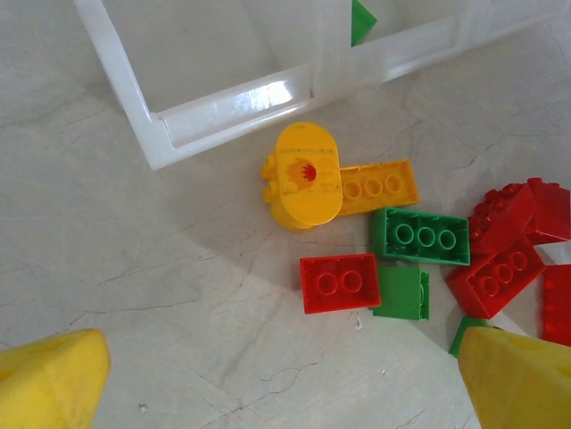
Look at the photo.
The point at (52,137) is 0.0 cm above the floor.
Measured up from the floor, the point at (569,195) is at 3.1 cm.
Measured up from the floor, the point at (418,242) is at 2.1 cm.
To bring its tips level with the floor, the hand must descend 12.5 cm.
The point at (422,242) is 1.6 cm above the floor.
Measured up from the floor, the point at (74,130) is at 0.0 cm.
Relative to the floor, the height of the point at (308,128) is 3.2 cm.
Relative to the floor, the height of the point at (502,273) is 1.9 cm.
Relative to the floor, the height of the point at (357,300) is 2.1 cm.
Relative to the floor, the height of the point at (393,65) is 3.5 cm.
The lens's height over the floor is 22.0 cm.
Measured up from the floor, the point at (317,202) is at 3.1 cm.
